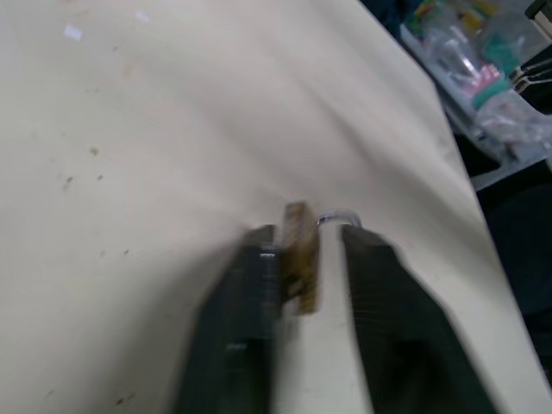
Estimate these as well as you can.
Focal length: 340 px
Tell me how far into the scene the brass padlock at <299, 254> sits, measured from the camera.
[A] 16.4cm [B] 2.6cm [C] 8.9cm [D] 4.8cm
[C]

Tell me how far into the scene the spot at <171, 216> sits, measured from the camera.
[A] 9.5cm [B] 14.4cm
[A]

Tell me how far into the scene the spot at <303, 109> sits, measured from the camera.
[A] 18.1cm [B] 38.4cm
[A]

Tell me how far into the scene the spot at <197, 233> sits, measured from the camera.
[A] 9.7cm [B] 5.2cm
[A]

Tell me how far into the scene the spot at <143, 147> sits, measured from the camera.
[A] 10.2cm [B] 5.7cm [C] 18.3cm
[A]

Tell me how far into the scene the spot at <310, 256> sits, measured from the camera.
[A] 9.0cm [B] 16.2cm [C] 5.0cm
[A]

